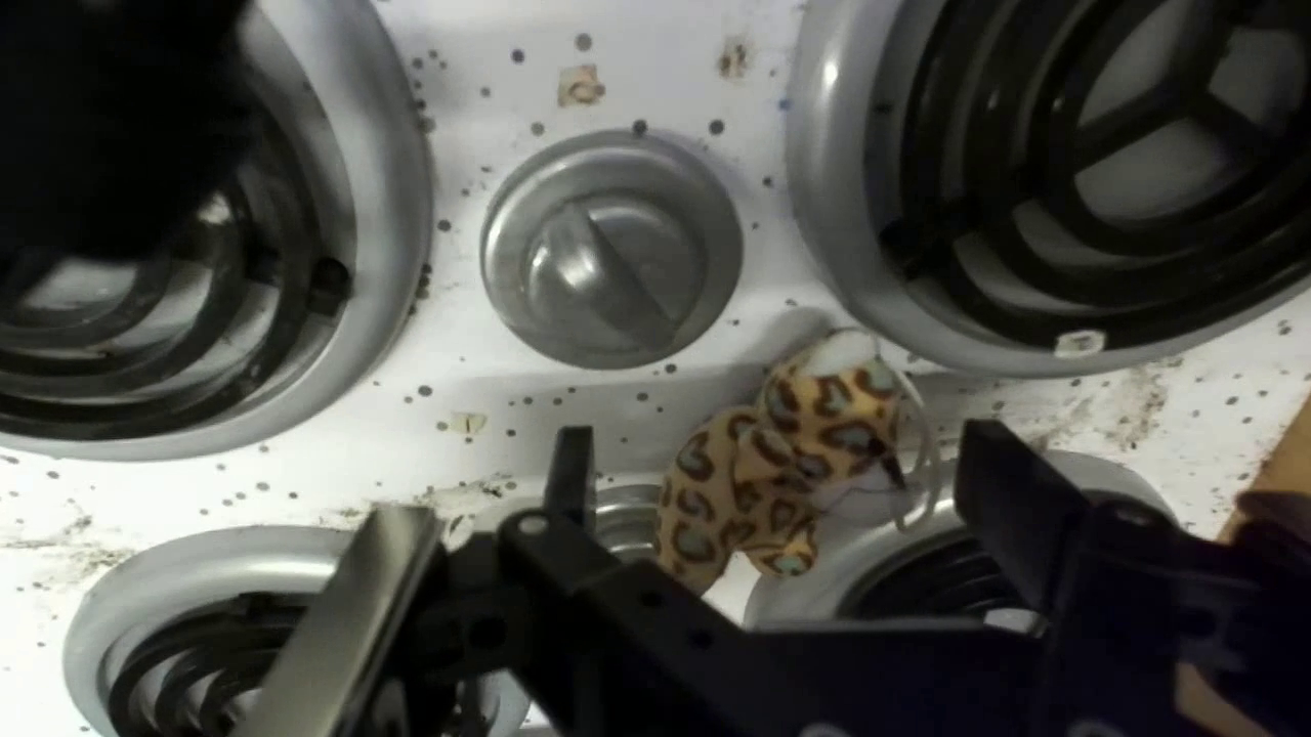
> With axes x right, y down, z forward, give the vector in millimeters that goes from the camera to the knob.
-8, -26, 143
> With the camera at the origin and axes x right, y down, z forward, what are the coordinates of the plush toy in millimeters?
26, 17, 150
